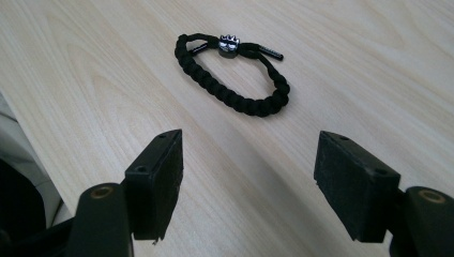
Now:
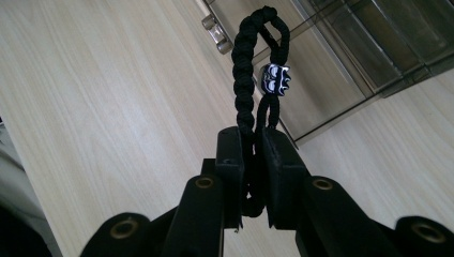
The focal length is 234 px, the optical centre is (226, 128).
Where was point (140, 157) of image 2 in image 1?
[97, 17]
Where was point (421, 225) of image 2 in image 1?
on the gripper
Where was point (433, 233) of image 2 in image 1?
on the gripper
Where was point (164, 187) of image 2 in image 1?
[124, 36]
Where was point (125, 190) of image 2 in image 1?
[85, 51]
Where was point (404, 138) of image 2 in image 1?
out of view
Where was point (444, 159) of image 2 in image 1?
out of view
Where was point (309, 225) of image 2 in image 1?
on the gripper
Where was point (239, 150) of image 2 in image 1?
on the gripper
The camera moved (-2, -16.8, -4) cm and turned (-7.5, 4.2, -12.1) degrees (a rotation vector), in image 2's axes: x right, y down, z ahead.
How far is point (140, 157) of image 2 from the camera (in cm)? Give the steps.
Same point in image 1: (97, 17)
Lens distortion: small
Without the rotation = (97, 17) rotated by (7.5, -4.2, 12.1) degrees = (95, -60)
Disparity in y = -60 - 157 = -217 px
Pixels from centre = -60 - 128 = -188 px
Depth = (focal length × move down - pixels from centre × move ahead) / disparity = (234 × (-16.8) - (-188) × (-4)) / (-217) = (-3931.2 - 752) / (-217) = -4683.2 / (-217) = 21.6 cm
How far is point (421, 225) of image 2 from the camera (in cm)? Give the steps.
Same point in image 1: it moves with the camera, so can't triangulate
Depth by eye ≈ 5.4 cm
